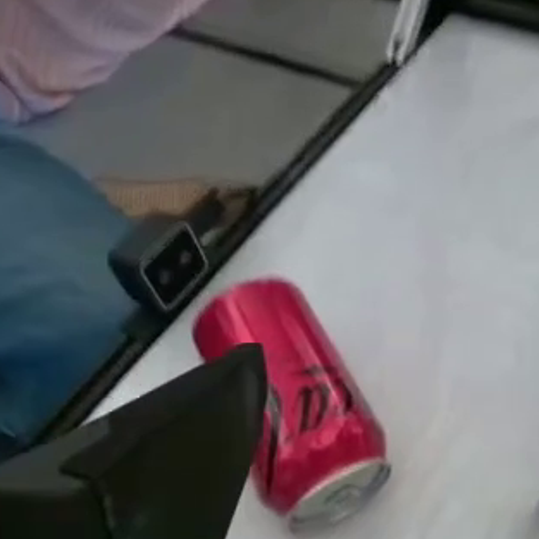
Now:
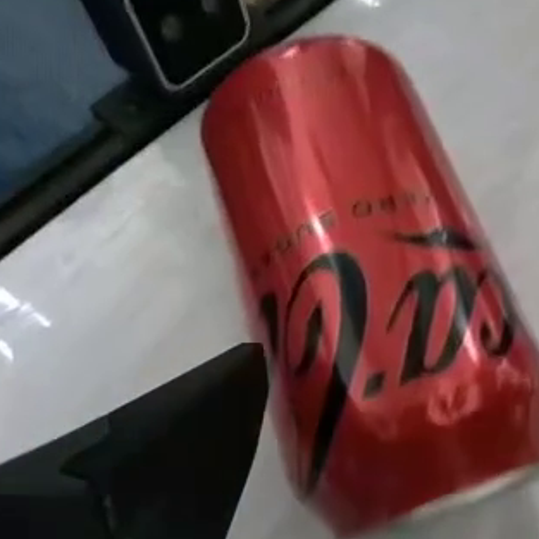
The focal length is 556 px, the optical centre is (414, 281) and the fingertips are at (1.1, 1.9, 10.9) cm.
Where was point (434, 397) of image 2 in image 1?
[313, 438]
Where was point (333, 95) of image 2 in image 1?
[258, 309]
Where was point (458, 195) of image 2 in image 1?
[325, 345]
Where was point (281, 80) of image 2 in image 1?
[232, 307]
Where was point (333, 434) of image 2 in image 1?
[273, 465]
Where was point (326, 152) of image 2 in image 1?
[257, 339]
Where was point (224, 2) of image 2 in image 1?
[192, 255]
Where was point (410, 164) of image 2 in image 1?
[300, 335]
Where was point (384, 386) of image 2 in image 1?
[292, 436]
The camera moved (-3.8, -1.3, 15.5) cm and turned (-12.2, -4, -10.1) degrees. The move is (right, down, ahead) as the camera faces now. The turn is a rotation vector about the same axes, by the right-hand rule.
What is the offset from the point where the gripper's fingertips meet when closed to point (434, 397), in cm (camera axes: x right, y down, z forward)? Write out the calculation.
Match in image 1: (313, 438)
Lens distortion: small
With the camera's turn undone = (313, 438) rotated by (12.2, 4, 10.1) degrees = (341, 300)
Shift in y = 300 - 397 = -97 px
Pixels from centre = 300 - 281 = 19 px
Depth = (focal length × move down - pixels from centre × move ahead) / shift = (556 × (-1.3) - 19 × 15.5) / (-97) = (-722.8 - 294.5) / (-97) = -1017.3 / (-97) = 10.5 cm
Right of the camera = (x - centre x) × depth / focal length = (434 - 414) × 10.5 / 556 = 0.4 cm
Down from the camera = (y - centre y) × depth / focal length = (397 - 281) × 10.5 / 556 = 2.2 cm
From the fingertips = (right, down, depth) - fingertips = (0.4, 2.2, 10.5) - (1.1, 1.9, 10.9) = (-0.7, 0.3, -0.4) cm
Between the fingers? yes
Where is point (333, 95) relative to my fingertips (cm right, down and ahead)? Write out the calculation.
Match in image 1: (258, 309)
Lens distortion: small
With the camera's turn undone = (258, 309) rotated by (12.2, 4, 10.1) degrees = (305, 166)
Shift in y = 166 - 95 = 71 px
Pixels from centre = 166 - 281 = -115 px
Depth = (focal length × move down - pixels from centre × move ahead) / shift = (556 × (-1.3) - (-115) × 15.5) / 71 = (-722.8 - (-1782.5)) / 71 = 1059.7 / 71 = 14.9 cm
Right of the camera = (x - centre x) × depth / focal length = (333 - 414) × 14.9 / 556 = -2.2 cm
Down from the camera = (y - centre y) × depth / focal length = (95 - 281) × 14.9 / 556 = -5.0 cm
From the fingertips = (right, down, depth) - fingertips = (-2.2, -5.0, 14.9) - (1.1, 1.9, 10.9) = (-3.3, -6.9, 4.0) cm
Between the fingers? no
